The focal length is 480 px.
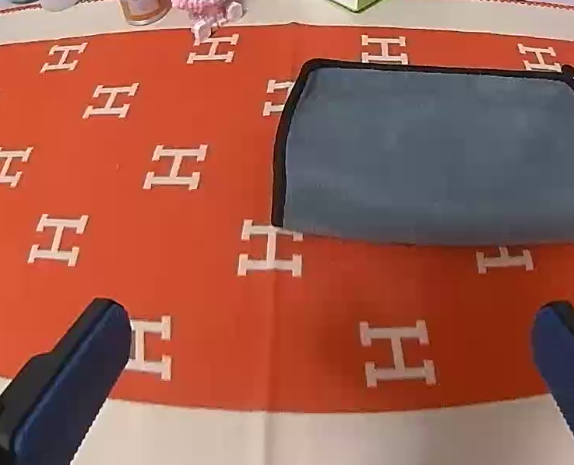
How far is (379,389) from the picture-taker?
0.295 meters

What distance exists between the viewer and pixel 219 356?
31.0 cm

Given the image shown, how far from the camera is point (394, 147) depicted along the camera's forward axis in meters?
0.372

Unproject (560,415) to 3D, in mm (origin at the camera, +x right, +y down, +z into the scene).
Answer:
(181, 132, 272)

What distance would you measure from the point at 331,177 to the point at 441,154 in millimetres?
96

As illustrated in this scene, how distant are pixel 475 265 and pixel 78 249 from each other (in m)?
0.300

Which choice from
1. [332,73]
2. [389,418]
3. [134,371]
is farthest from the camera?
[332,73]

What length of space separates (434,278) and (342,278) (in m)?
0.065

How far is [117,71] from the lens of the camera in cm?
44.5

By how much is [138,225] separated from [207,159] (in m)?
0.079

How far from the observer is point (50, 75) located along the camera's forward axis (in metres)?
0.450

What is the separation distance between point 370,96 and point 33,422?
379 millimetres

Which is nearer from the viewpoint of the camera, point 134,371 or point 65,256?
point 134,371

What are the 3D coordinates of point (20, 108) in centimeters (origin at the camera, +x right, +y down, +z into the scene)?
(-27.8, -11.8, 42.9)

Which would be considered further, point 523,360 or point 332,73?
point 332,73

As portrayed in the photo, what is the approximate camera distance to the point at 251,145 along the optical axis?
0.393 metres

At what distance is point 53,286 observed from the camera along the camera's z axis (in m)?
0.336

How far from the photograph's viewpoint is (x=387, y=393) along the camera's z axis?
293mm

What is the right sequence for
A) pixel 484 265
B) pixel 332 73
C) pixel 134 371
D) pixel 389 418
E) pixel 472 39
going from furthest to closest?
1. pixel 472 39
2. pixel 332 73
3. pixel 484 265
4. pixel 134 371
5. pixel 389 418

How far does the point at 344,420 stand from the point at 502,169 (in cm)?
22.8

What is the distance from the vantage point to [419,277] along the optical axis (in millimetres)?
331

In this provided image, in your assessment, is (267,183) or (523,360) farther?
(267,183)

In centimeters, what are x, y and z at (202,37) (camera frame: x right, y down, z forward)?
(-8.9, -19.7, 45.7)
